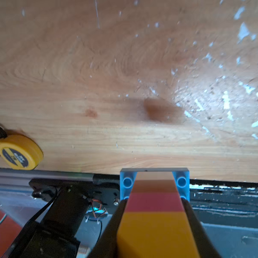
<question>From this vantage point, how far off is the yellow tape measure at column 19, row 152? Report lengths in cm.</question>
<answer>around 25.3 centimeters</answer>
<question>Which one is more in the foreground, the light blue plate at column 127, row 181 or pixel column 201, row 230?</question>
<answer>pixel column 201, row 230</answer>
<question>What's the camera's distance to pixel column 8, row 30? Report lengths in cm.</question>
<answer>around 16.8 centimeters</answer>
<question>Which of pixel column 105, row 176 or pixel column 84, row 100 is the shorter distance from the camera?</question>
<answer>pixel column 84, row 100</answer>
<question>Tell me the distance between the camera and pixel column 103, row 191. Report lengths in cm.</question>
<answer>around 29.3 centimeters</answer>
<question>The yellow tape measure at column 19, row 152 and pixel column 105, row 176: distance? Report lengths in cm.</question>
<answer>around 13.5 centimeters</answer>
<question>Please report how much more distance separates the camera from pixel column 240, row 232 than from pixel column 17, row 47. Report lengths in cm.</question>
<answer>around 9.4 centimeters</answer>
